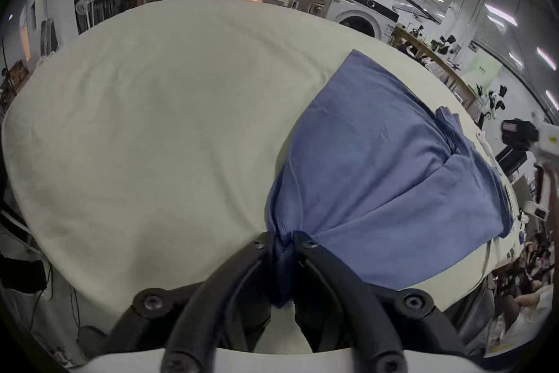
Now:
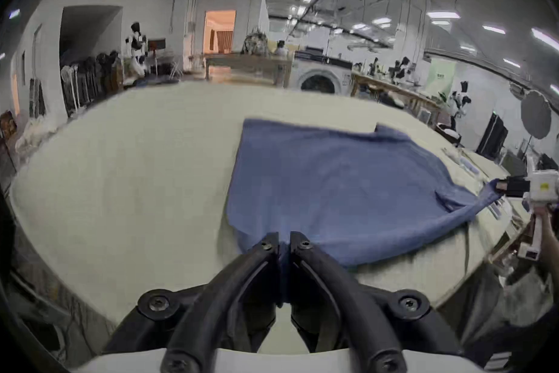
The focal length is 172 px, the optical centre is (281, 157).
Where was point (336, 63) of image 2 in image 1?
[381, 11]
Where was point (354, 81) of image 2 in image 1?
[396, 35]
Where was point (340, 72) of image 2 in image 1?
[383, 21]
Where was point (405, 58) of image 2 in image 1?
[451, 37]
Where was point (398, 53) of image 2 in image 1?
[445, 29]
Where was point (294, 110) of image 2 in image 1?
[332, 32]
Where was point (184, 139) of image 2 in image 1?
[195, 29]
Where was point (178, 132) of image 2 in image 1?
[190, 24]
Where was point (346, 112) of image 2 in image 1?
[387, 53]
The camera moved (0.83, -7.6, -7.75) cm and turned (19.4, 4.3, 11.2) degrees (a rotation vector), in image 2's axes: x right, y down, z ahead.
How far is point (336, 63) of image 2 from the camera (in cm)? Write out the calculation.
In image 1: (381, 11)
Lens distortion: too large to triangulate
Depth ≈ 141.8 cm
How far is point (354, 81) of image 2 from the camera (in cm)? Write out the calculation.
In image 1: (396, 35)
Lens distortion: too large to triangulate
Depth ≈ 159.1 cm
